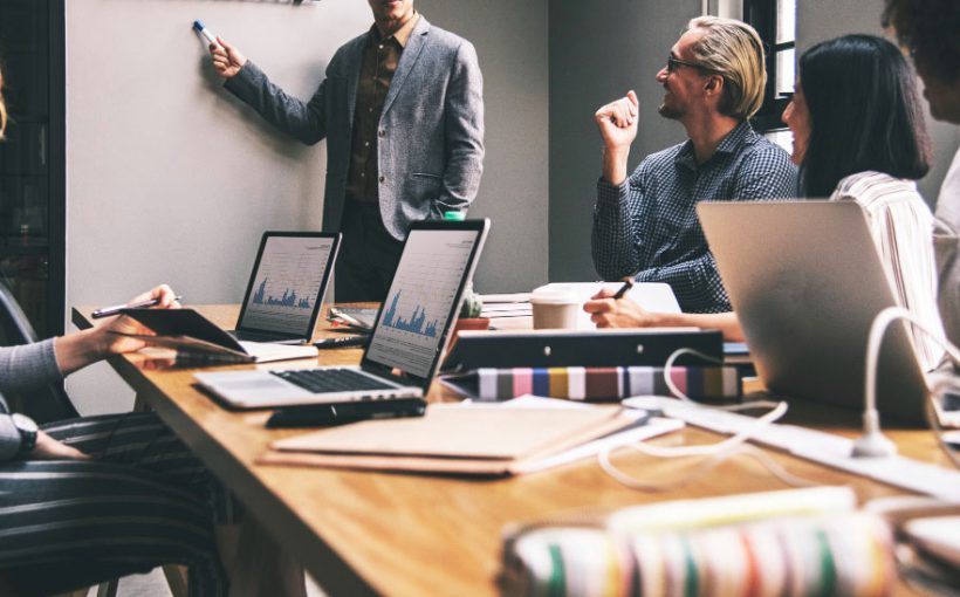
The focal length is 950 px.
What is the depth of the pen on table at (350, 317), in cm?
186.1
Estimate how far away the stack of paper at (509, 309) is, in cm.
183.4
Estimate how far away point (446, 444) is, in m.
0.785
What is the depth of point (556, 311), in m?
1.462
